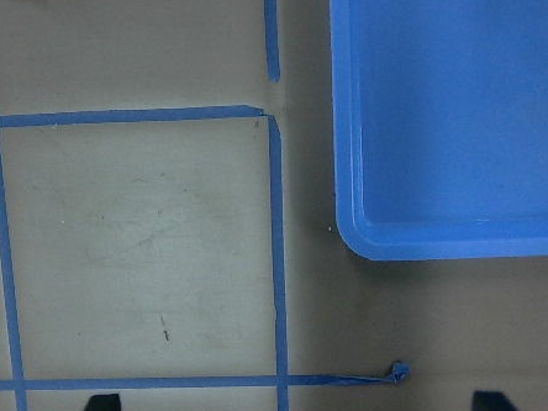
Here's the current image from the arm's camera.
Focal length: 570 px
Tell me the distance from the viewpoint to the point at (516, 211). Measure in millimetres. Reply in plain English.
Maybe 486 mm.

Tell me the distance from the viewpoint to the point at (527, 127). Measure in millimetres. Reply in plain English.
Maybe 474 mm.

Tell me the distance from the viewpoint to the point at (314, 182). Measure in millimetres. Reply in plain English.
Maybe 486 mm.

Tell me the distance from the viewpoint to the point at (333, 112). Measure in millimetres. Reply in plain English.
Maybe 444 mm.

